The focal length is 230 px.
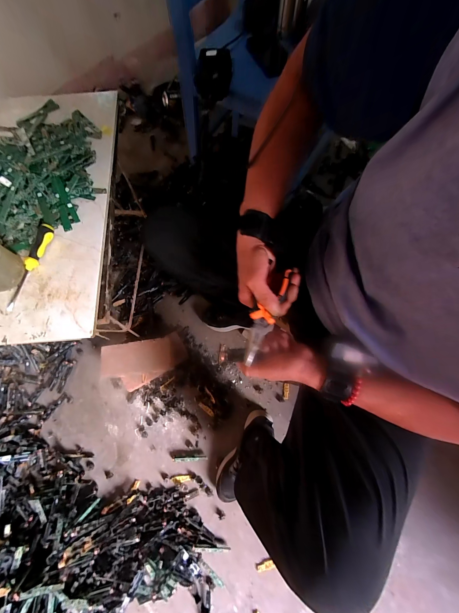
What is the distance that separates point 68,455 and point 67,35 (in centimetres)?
147.2

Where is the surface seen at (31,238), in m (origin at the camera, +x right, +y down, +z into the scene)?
(-0.355, -0.118, 0.405)

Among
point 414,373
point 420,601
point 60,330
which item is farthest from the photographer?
point 420,601

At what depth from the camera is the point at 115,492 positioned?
60.6 centimetres

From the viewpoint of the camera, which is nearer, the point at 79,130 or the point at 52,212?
the point at 52,212

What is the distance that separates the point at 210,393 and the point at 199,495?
27.8 centimetres

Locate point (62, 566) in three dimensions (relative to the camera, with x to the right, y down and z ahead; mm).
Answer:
(-416, 648, 510)

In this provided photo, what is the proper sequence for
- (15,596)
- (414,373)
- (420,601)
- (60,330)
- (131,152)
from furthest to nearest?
(131,152) → (420,601) → (15,596) → (60,330) → (414,373)

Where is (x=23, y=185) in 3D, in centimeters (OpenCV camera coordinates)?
(-37.1, -21.2, 41.3)

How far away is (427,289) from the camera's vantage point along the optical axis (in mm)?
244

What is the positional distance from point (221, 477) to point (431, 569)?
562mm

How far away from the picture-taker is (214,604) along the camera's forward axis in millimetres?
519

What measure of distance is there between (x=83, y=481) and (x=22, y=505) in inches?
6.53

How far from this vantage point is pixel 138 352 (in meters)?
0.668

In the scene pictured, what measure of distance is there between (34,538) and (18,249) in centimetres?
73.9

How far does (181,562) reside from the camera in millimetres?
534

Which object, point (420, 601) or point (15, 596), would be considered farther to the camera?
point (420, 601)

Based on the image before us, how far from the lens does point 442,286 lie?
0.756ft

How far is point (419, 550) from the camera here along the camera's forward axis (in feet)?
1.828

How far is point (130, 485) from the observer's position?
24.18 inches

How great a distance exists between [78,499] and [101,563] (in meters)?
0.161

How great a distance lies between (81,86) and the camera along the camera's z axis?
1.012m

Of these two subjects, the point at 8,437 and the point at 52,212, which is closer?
the point at 52,212
